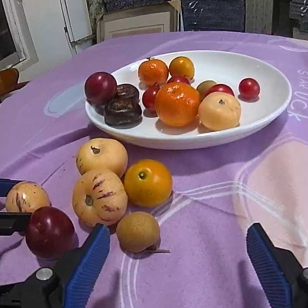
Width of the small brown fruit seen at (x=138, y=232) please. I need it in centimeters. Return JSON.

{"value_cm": 3.0}

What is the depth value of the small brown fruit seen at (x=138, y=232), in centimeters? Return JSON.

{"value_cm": 14.8}

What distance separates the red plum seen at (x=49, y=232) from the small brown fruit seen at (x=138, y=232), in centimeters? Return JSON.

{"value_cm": 6.3}

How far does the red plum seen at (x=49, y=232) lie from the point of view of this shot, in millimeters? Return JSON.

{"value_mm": 141}

